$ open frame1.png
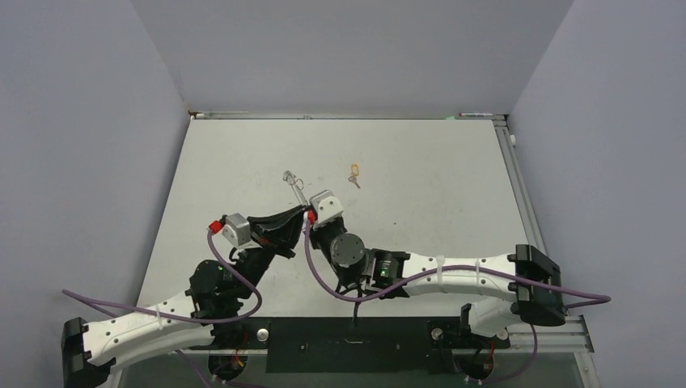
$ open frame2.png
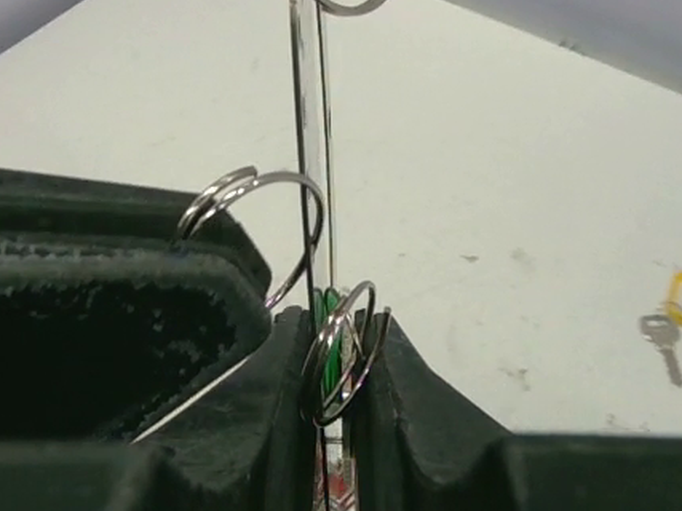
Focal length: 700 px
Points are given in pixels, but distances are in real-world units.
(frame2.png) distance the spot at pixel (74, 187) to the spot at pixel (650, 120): 622 millimetres
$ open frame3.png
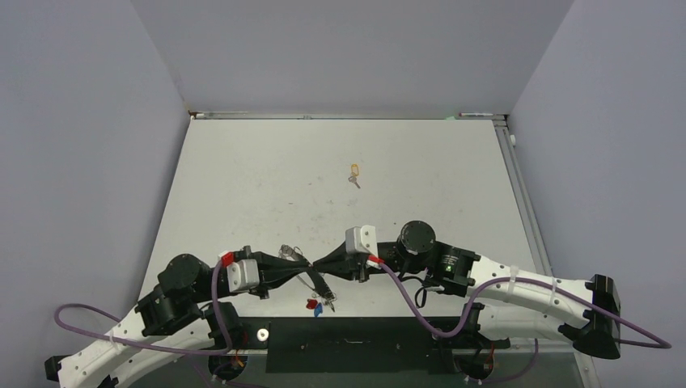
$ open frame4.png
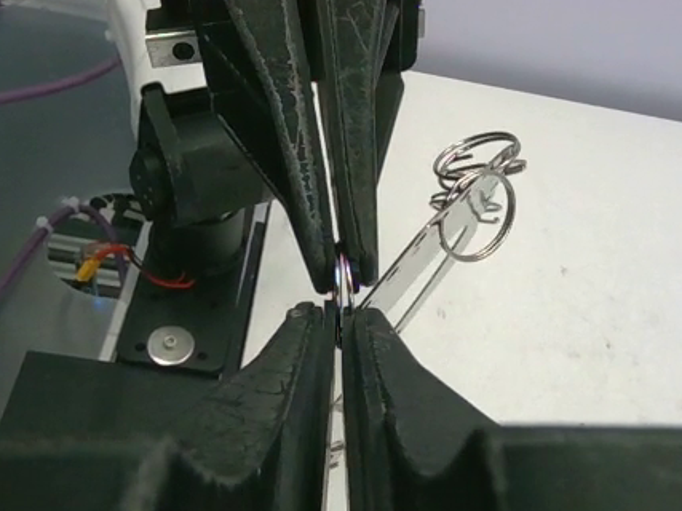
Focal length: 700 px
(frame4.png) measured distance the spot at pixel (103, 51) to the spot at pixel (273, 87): 557 millimetres
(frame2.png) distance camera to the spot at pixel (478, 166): 558 millimetres
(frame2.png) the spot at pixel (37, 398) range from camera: 70 millimetres
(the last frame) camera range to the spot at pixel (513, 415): 476 millimetres
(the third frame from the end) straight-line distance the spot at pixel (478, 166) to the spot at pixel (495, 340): 161 millimetres
